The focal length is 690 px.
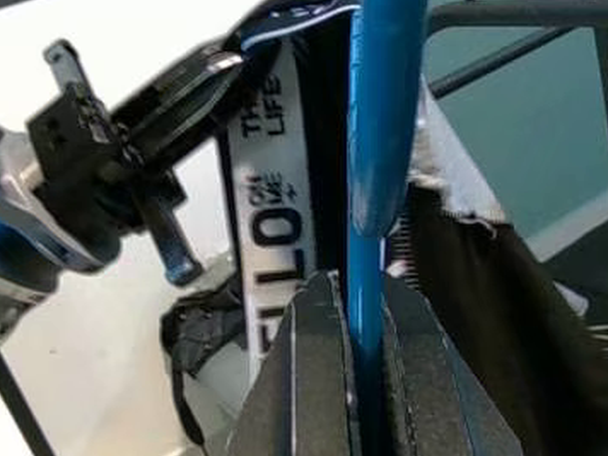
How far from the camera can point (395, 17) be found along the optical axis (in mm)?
67

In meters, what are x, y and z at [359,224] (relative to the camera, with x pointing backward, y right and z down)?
(-0.079, 0.006, 0.000)

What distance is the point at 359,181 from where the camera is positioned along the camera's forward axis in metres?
0.075

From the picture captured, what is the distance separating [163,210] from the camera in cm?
25.5

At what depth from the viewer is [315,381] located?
7.8 centimetres

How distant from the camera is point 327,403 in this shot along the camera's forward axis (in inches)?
2.96

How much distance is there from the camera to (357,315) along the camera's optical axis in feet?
0.279

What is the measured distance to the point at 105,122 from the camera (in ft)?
0.814

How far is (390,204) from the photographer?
0.249 feet

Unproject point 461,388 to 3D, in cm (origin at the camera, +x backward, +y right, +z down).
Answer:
(-8.0, 1.8, 1.8)
